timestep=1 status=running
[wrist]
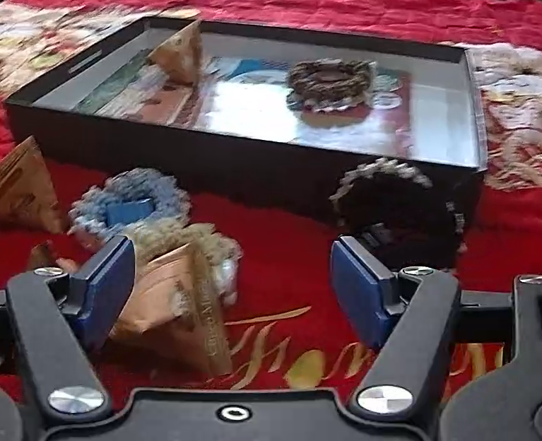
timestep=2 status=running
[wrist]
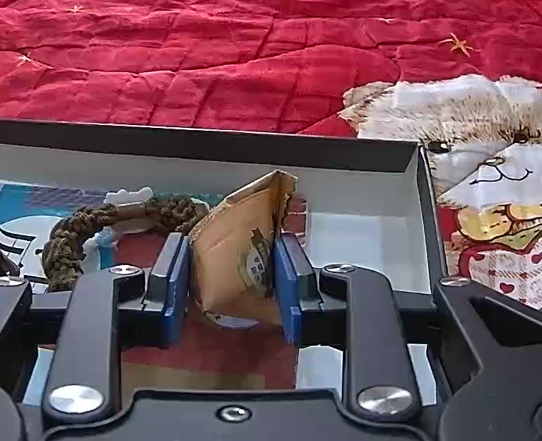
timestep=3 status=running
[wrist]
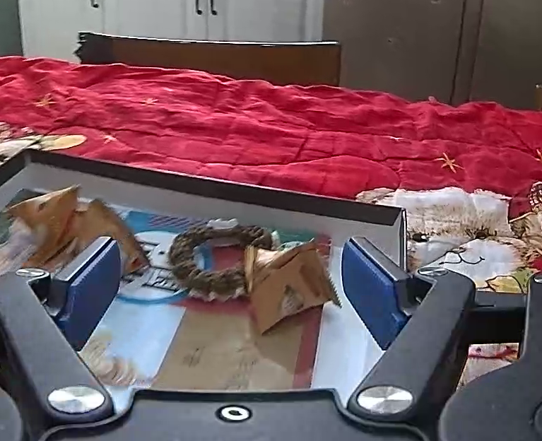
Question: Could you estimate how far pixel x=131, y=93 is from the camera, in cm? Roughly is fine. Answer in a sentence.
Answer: It's 62 cm away.

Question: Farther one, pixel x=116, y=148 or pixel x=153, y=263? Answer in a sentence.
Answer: My answer is pixel x=116, y=148.

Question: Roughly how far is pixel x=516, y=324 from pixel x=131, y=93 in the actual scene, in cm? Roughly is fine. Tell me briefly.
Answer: About 60 cm apart.

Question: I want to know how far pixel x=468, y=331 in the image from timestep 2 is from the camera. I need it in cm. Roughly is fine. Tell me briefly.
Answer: Roughly 8 cm.

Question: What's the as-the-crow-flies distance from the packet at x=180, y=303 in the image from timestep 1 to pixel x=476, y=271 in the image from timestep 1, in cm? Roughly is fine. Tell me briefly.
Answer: Roughly 16 cm in a straight line.

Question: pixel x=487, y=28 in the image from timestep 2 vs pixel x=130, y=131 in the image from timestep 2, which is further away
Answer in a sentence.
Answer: Pixel x=487, y=28 in the image from timestep 2 is farther.

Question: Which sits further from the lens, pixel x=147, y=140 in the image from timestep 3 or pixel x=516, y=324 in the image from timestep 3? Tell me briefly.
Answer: Farther: pixel x=147, y=140 in the image from timestep 3

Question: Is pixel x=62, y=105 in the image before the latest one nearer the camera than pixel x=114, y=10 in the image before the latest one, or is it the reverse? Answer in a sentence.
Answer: It's pixel x=62, y=105 in the image before the latest one.

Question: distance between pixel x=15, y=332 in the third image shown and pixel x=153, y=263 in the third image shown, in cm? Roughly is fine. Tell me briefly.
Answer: Straight line: 29 cm.

